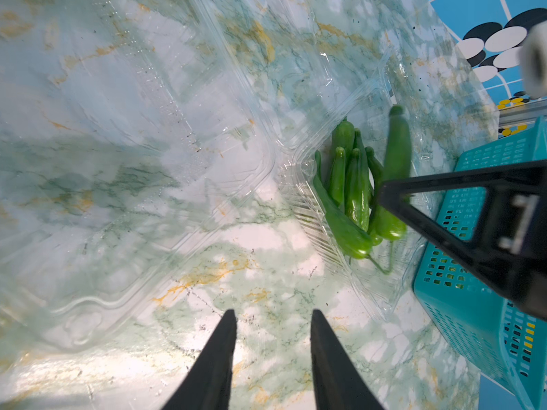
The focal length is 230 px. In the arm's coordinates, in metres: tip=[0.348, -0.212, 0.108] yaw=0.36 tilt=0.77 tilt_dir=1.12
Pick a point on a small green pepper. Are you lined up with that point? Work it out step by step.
Small green pepper: at (354, 241)
Spot straight below the gripper: (196, 268)
Offset right in the picture ≈ 0.139 m
Offset up in the picture ≈ 0.011 m
Picture right, in the arm's axes = (cos(yaw), sin(yaw)) = (cos(0.36), sin(0.36)) = (0.936, 0.352)
Picture up, in the arm's axes = (-sin(yaw), cos(yaw)) = (-0.352, 0.936)
Move = offset right × picture right + offset up × picture up = 0.139 × (0.936, 0.352) + 0.011 × (-0.352, 0.936) = (0.126, 0.059) m
Goal = tip + move = (0.348, -0.212) + (0.126, 0.059) = (0.474, -0.153) m
Length of the move = √(0.126² + 0.059²) = 0.139 m
Lined up (within 0.02 m)? 0.139 ≥ 0.02, so no
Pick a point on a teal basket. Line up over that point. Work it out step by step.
Teal basket: at (498, 336)
Spot straight below the gripper: (196, 268)
Offset right in the picture ≈ 0.264 m
Offset up in the picture ≈ -0.081 m
Picture right, in the arm's axes = (cos(yaw), sin(yaw)) = (cos(0.36), sin(0.36)) = (0.936, 0.352)
Picture up, in the arm's axes = (-sin(yaw), cos(yaw)) = (-0.352, 0.936)
Move = offset right × picture right + offset up × picture up = 0.264 × (0.936, 0.352) + (-0.081) × (-0.352, 0.936) = (0.276, 0.017) m
Goal = tip + move = (0.348, -0.212) + (0.276, 0.017) = (0.624, -0.195) m
Length of the move = √(0.276² + 0.017²) = 0.277 m
Already lined up (within 0.02 m)? 0.277 ≥ 0.02, so no
